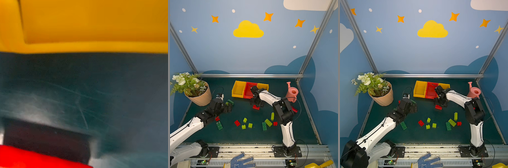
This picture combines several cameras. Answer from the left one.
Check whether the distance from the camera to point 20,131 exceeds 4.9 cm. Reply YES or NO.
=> YES
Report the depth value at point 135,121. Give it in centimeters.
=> About 11.8 cm from the camera.
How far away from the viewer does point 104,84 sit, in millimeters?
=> About 109 mm from the camera.
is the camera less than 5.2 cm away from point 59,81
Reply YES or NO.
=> NO
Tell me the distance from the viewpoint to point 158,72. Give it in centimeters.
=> Looks like 11.2 cm.
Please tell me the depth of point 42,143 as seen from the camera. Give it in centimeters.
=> 11.0 cm, roughly.
